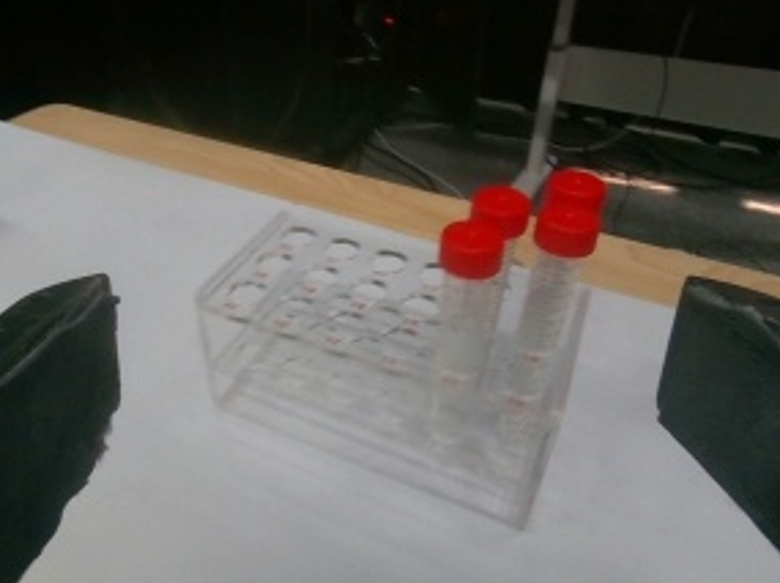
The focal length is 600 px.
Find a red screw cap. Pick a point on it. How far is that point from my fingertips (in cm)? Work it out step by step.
Where the fingertips would meet: at (374, 301), depth ~ 11.2 cm
Red screw cap: at (567, 231), depth ~ 19.6 cm
Forward = object depth - fingertip depth = 19.6 - 11.2 = 8.4 cm
Right of the fingertips ~ 7.1 cm
Down from the fingertips ~ -1.8 cm
Distance = sqrt(forward**2 + right**2 + down**2) = sqrt(8.4**2 + 7.1**2 + (-1.8)**2) = 11.1 cm
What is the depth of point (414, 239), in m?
0.416
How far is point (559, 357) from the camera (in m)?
0.225
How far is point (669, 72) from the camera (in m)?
1.448
